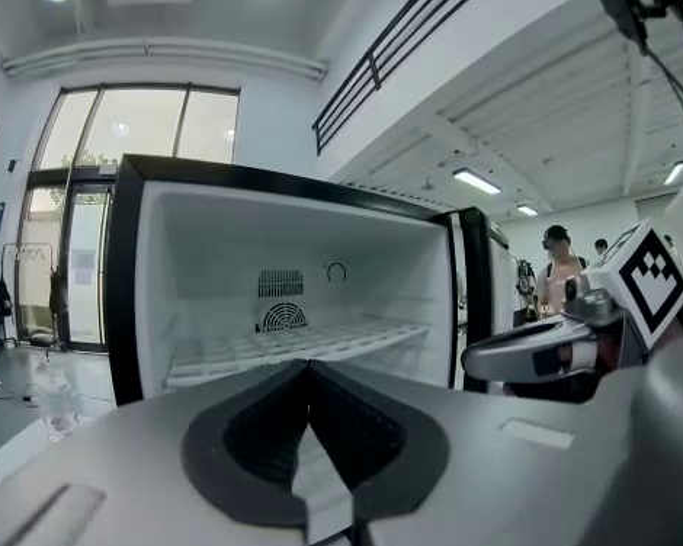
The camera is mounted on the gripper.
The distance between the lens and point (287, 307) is 380 millimeters.
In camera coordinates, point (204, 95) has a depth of 2579 millimeters.
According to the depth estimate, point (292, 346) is 270 millimeters from the camera.
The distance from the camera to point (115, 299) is 97 millimeters.
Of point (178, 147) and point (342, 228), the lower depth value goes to point (342, 228).
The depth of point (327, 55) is 2708 millimeters.
